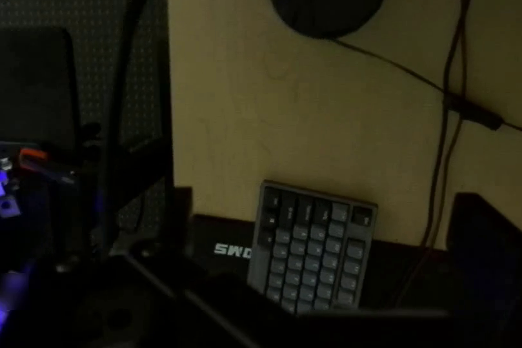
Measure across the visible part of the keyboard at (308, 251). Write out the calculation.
Actual span ≈ 13.0 cm
Edge pixels: (253, 241), (366, 263)
Apparent span = √((366 - 253)² + (263 - 241)²) = 115 px
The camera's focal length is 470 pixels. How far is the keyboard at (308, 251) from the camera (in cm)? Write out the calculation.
Distance from the camera = focal length × actual span / apparent span = 470 × 13.0 / 115 = 53.1 cm
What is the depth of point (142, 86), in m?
1.384
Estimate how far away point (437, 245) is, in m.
0.536
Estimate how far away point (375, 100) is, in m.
0.518
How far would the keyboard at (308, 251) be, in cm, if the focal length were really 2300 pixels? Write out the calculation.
Distance from the camera = focal length × actual span / apparent span = 2300 × 13.0 / 115 = 260.0 cm
